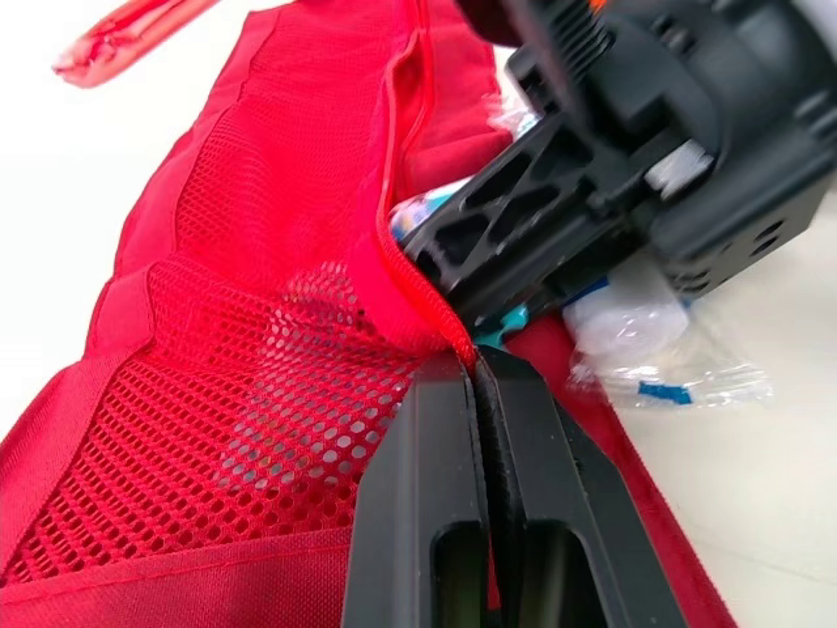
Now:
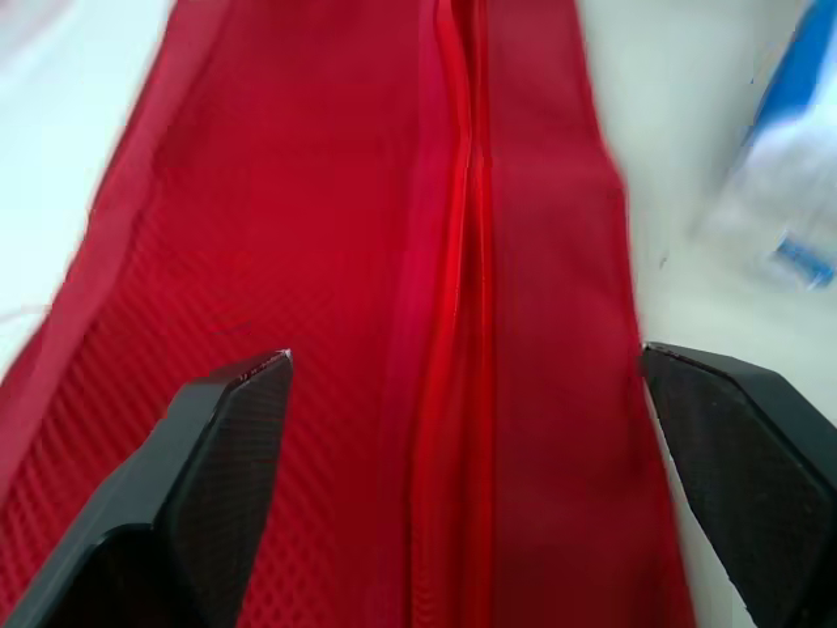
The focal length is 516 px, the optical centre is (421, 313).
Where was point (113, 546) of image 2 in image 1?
on the gripper
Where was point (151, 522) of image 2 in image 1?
on the gripper
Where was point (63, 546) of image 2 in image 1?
on the gripper
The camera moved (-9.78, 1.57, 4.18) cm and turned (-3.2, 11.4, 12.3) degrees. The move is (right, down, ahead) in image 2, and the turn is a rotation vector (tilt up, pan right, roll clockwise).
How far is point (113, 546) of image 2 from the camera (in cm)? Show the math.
Same point in image 1: it moves with the camera, so can't triangulate
Estimated depth ≈ 5.3 cm
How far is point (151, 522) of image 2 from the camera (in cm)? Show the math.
Same point in image 1: it moves with the camera, so can't triangulate
Estimated depth ≈ 5.4 cm
